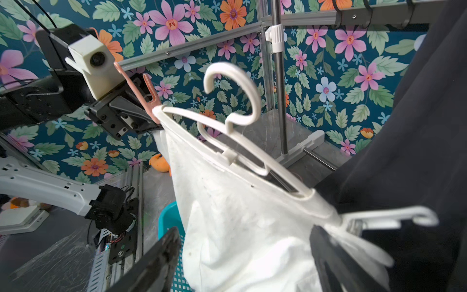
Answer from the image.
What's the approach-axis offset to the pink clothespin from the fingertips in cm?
approx. 15.2 centimeters
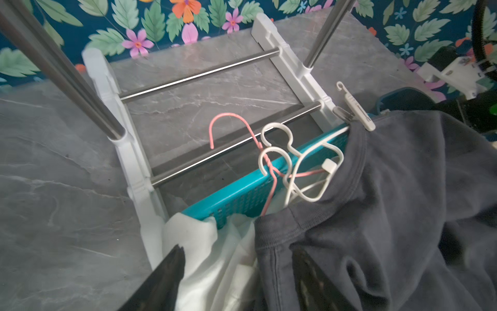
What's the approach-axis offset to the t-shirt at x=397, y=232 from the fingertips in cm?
approx. 5.8 centimeters
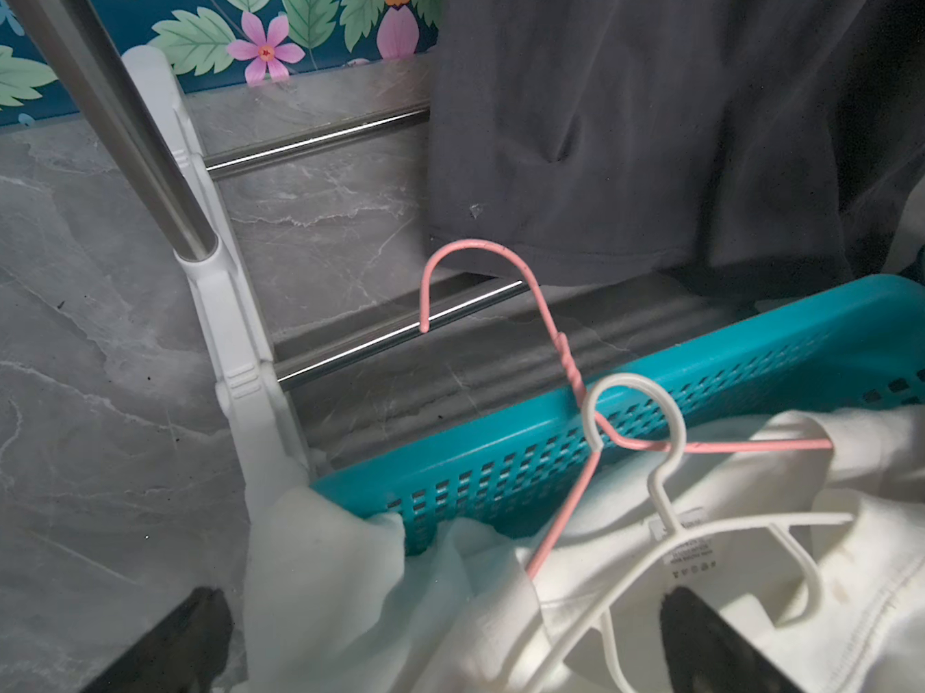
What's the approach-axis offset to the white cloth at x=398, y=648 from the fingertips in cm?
approx. 3.2 centimeters
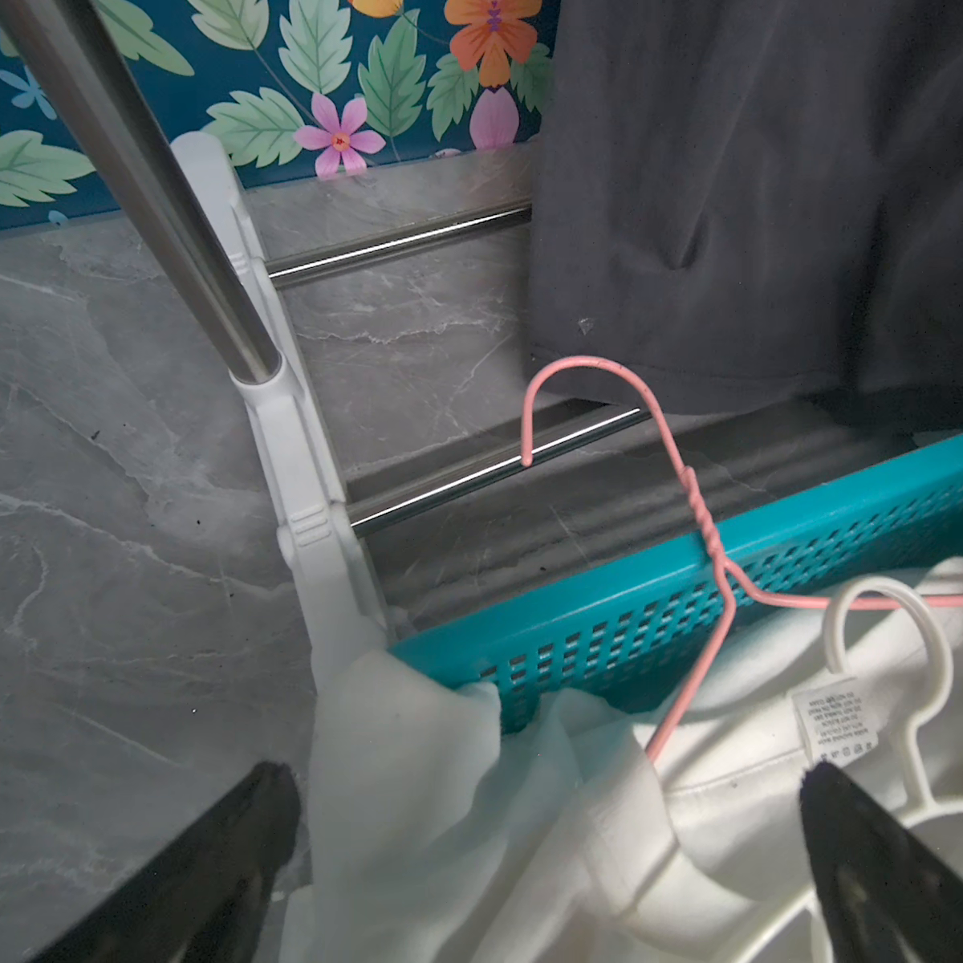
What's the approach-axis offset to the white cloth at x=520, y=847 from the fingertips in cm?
approx. 2.9 centimeters
